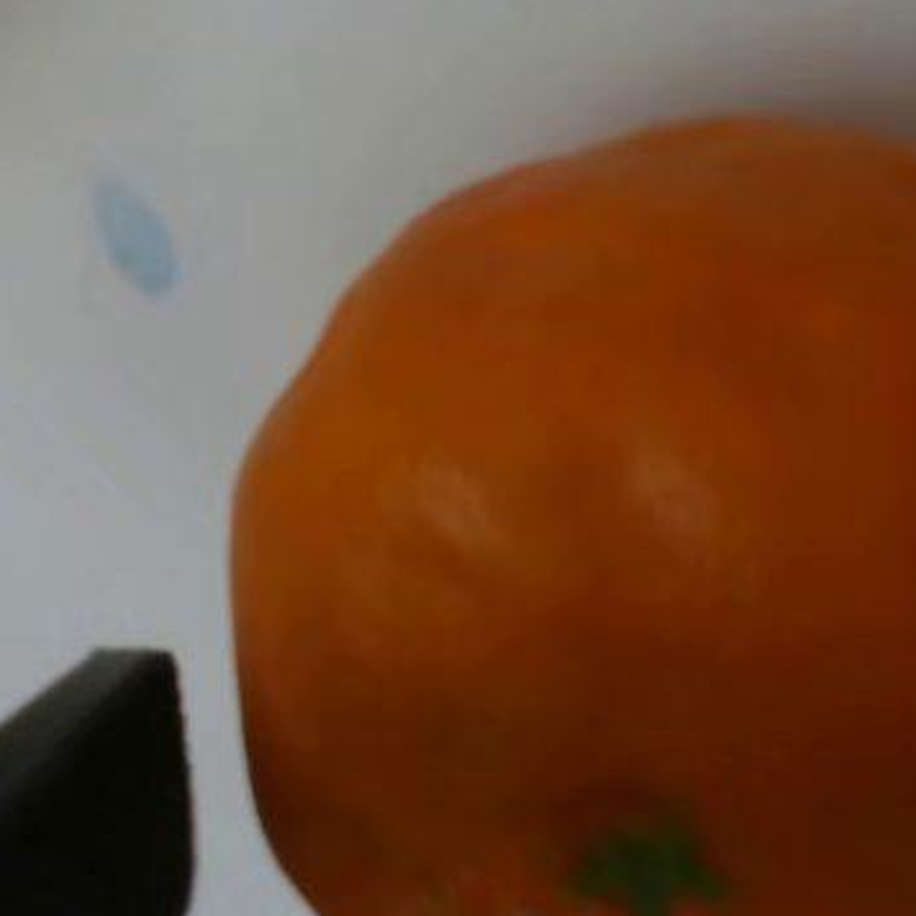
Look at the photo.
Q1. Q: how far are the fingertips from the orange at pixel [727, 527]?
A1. approximately 1.5 inches

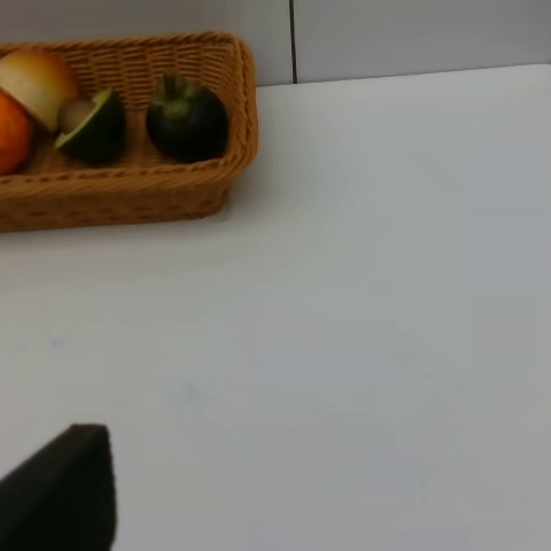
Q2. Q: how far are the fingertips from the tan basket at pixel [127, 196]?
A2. approximately 16.6 inches

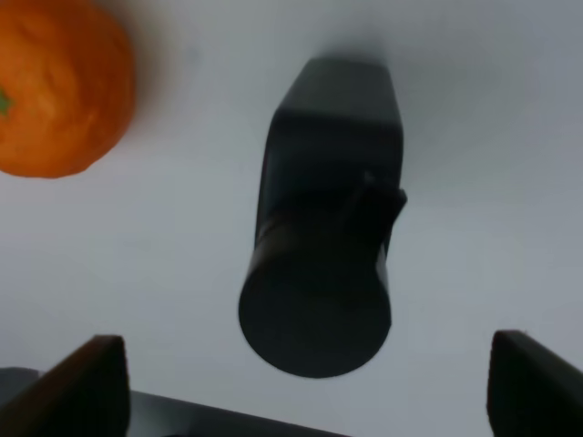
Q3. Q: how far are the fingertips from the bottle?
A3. approximately 1.2 inches

